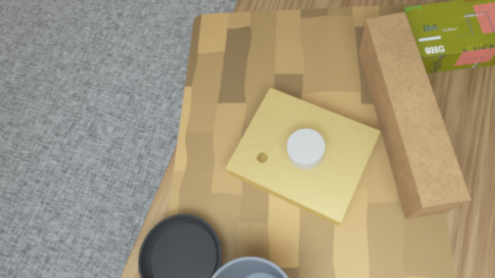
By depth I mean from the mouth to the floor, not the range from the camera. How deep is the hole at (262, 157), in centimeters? 1.7 centimeters.
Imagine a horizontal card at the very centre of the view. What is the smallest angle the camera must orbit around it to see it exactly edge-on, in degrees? 66°.
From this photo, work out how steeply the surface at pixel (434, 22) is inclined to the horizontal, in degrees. 0°.
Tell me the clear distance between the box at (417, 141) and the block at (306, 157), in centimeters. 0.8 centimeters.
